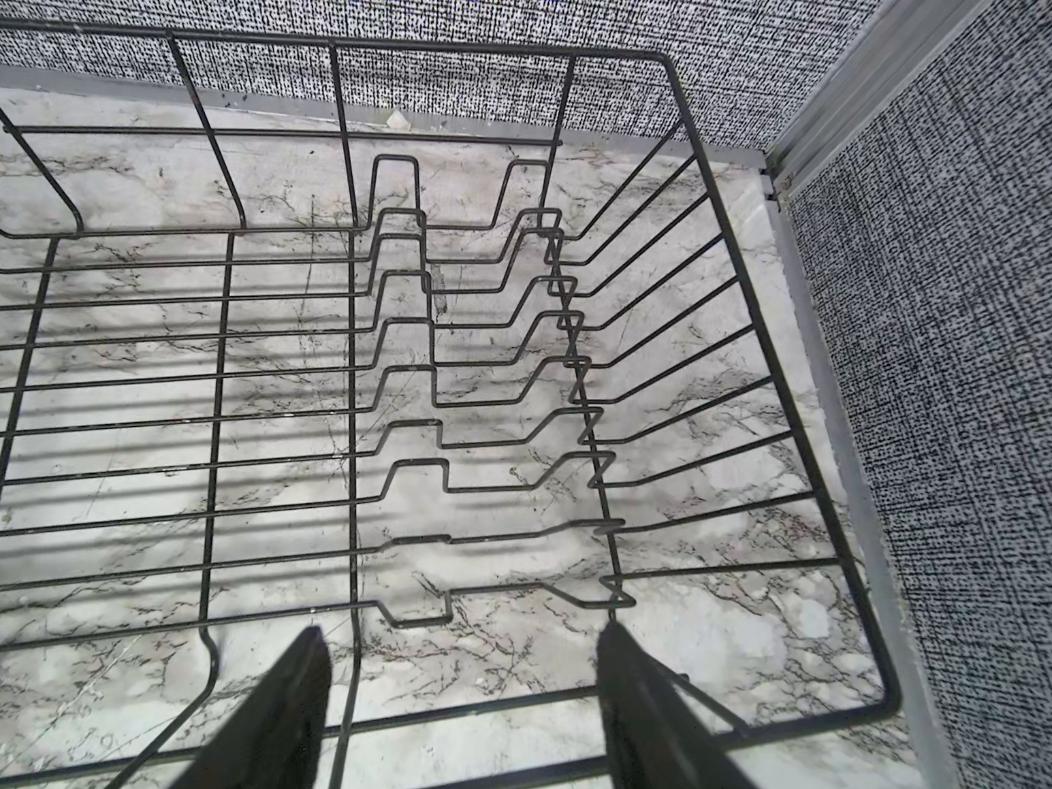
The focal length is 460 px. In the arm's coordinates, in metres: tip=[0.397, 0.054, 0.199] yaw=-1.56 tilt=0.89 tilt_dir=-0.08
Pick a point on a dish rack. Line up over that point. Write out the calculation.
Dish rack: pixel (364, 233)
Spot straight below the gripper: (420, 623)
Gap right in the picture ≈ -0.051 m
Gap up in the picture ≈ 0.253 m
Picture right, in the arm's axes = (cos(yaw), sin(yaw)) = (cos(-1.56), sin(-1.56)) = (0.011, -1.000)
Picture up, in the arm's axes = (-sin(yaw), cos(yaw)) = (1.000, 0.011)
Move = gap right · picture right + gap up · picture up = -0.051 · (0.011, -1.000) + 0.253 · (1.000, 0.011) = (0.252, 0.054) m
Target = tip + move = (0.397, 0.054) + (0.252, 0.054) = (0.649, 0.108) m
Distance to move = √(0.252² + 0.054²) = 0.258 m
Lined up already (within 0.02 m)? 0.258 ≥ 0.02, so no
